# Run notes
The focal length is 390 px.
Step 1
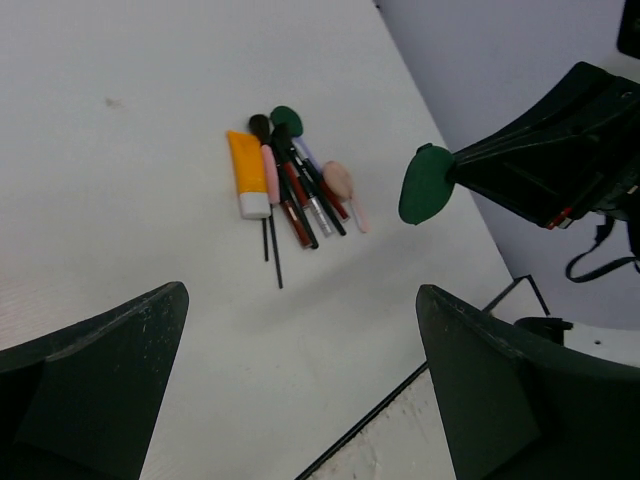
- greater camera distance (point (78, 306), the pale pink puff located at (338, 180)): the pale pink puff located at (338, 180)
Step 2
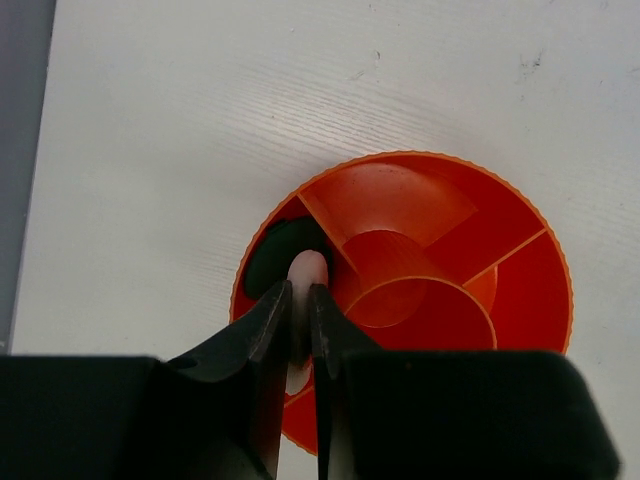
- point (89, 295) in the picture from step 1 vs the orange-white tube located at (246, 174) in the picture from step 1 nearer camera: point (89, 295) in the picture from step 1
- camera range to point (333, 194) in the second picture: 19 cm
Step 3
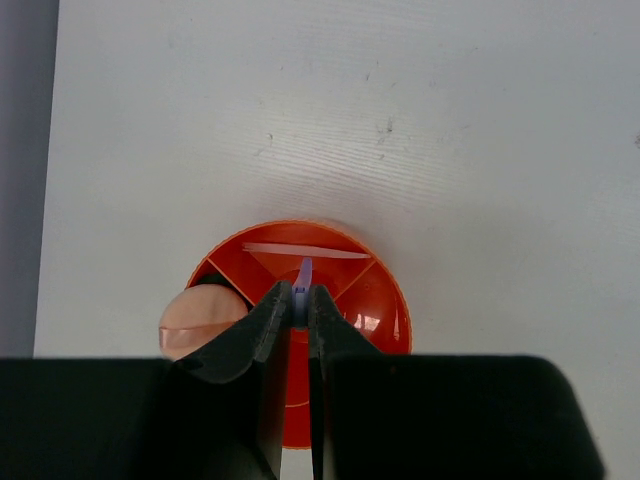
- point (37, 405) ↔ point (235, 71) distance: 32 cm
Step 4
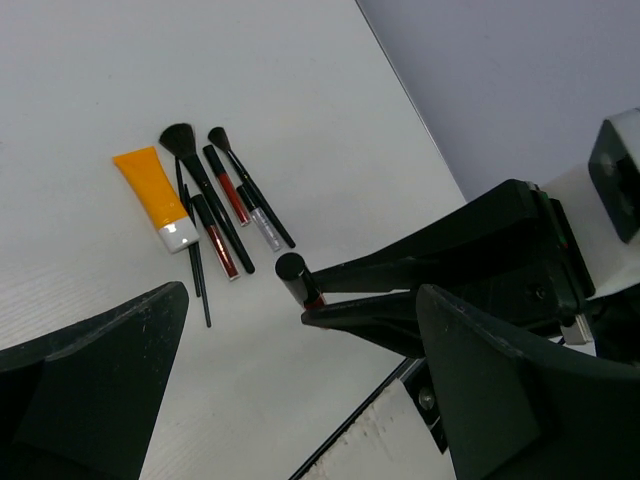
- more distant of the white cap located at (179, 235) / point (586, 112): point (586, 112)
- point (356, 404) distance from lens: 48 cm
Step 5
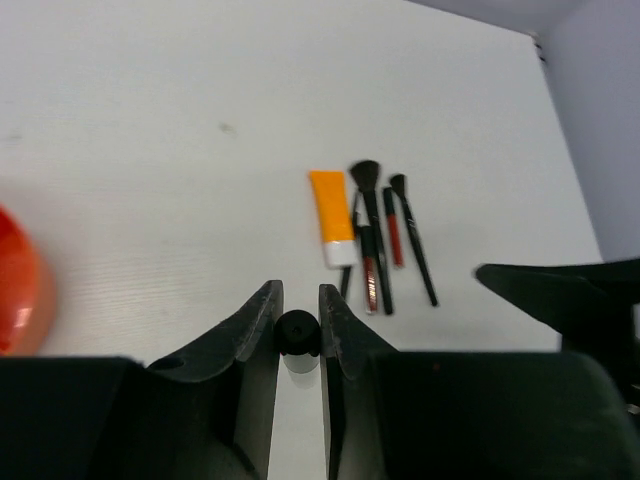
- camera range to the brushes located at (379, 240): 46 cm
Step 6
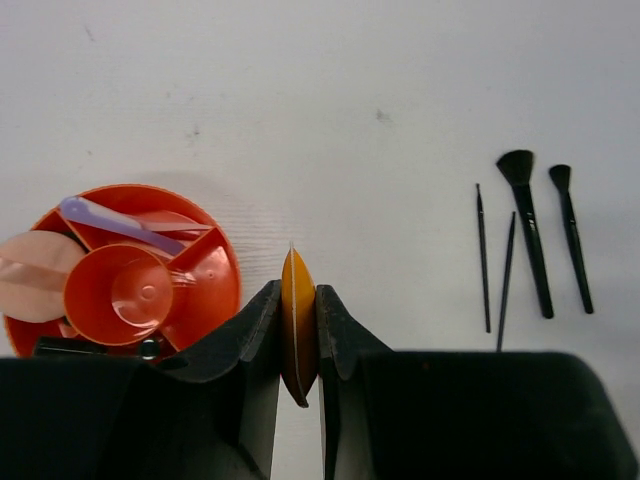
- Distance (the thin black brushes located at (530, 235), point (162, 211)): 38 cm
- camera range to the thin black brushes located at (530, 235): 43 cm
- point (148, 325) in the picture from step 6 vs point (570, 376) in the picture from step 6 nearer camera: point (570, 376) in the picture from step 6
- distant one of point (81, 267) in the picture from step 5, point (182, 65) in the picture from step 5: point (182, 65) in the picture from step 5
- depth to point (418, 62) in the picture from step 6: 43 cm
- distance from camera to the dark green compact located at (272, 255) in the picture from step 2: 17 cm
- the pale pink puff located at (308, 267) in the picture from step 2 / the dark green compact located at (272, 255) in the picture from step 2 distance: 2 cm
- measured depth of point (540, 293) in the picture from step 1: 81 cm
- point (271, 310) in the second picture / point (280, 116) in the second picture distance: 16 cm
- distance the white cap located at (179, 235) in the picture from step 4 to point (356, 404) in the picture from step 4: 29 cm
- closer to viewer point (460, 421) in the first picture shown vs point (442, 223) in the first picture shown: point (460, 421) in the first picture shown
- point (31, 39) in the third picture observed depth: 33 cm
